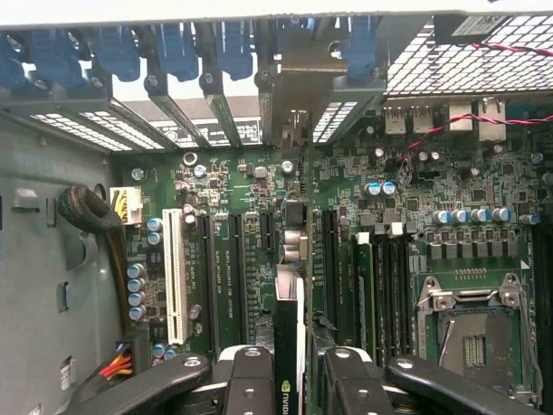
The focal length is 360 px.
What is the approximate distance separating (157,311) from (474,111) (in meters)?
0.237

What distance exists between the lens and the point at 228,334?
235 mm

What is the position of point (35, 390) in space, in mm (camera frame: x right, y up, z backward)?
(-106, -80, -153)

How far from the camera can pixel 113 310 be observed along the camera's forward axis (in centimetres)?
22.7

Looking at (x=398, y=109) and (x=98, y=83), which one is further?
(x=398, y=109)

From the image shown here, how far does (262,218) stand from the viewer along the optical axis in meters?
0.231

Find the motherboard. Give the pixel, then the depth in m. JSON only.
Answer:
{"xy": [420, 174], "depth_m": 0.229}

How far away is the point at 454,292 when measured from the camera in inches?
9.35

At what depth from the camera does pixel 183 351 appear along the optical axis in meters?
0.236

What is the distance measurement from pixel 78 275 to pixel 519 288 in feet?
0.910

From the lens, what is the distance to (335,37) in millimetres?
120

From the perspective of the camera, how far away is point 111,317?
22.4 centimetres

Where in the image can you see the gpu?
(289, 333)

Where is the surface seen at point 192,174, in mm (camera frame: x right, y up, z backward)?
(-56, 22, -239)

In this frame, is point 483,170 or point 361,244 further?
point 483,170

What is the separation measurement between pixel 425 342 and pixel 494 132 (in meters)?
0.141

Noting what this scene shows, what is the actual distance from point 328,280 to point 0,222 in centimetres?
17.8

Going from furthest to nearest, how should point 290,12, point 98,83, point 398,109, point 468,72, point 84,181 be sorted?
point 398,109 → point 84,181 → point 468,72 → point 98,83 → point 290,12

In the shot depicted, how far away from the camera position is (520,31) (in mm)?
135
